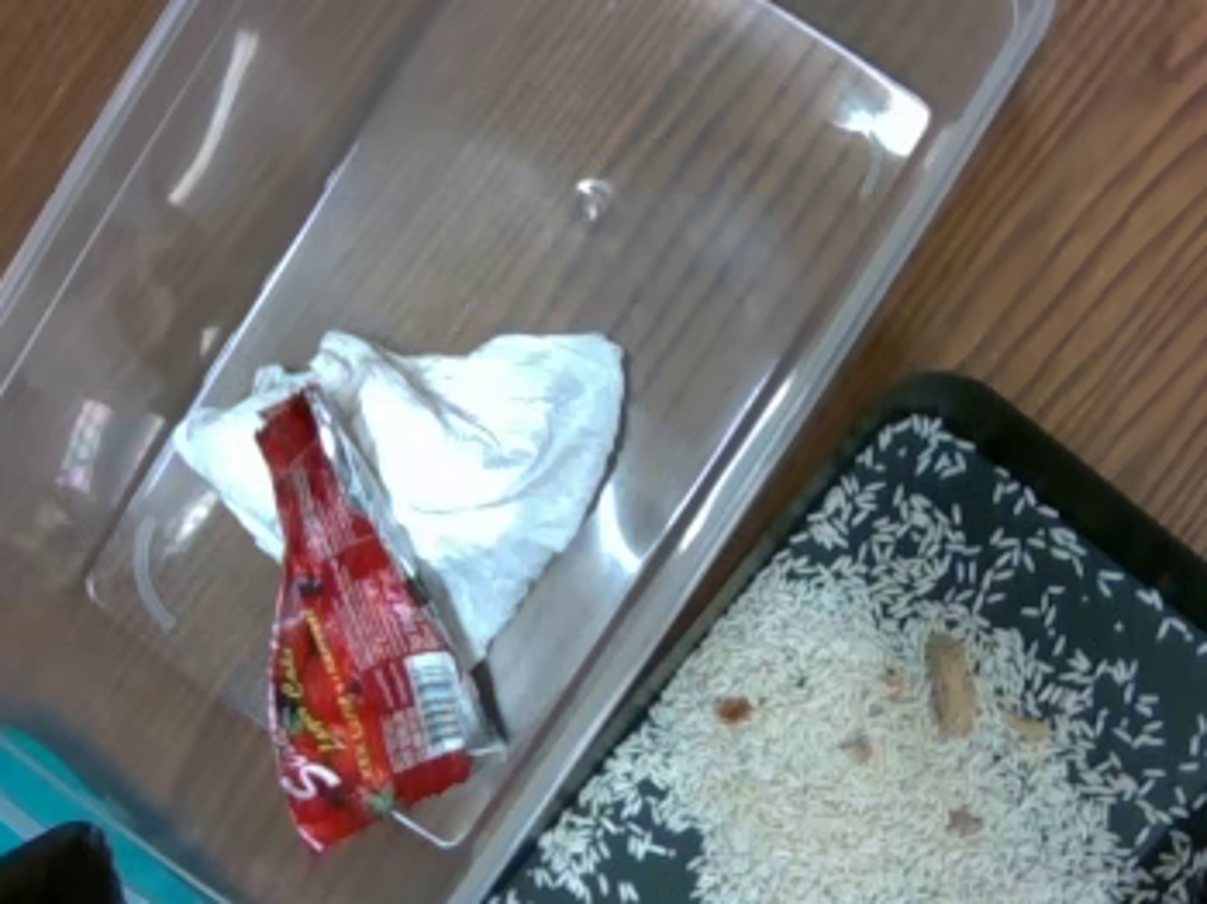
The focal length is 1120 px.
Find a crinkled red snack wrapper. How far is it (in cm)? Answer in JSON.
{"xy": [374, 705], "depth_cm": 34.2}
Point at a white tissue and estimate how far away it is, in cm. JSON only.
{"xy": [481, 429], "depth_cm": 34.7}
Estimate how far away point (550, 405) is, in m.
0.353
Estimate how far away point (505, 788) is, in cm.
36.6
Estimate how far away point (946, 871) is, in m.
0.350
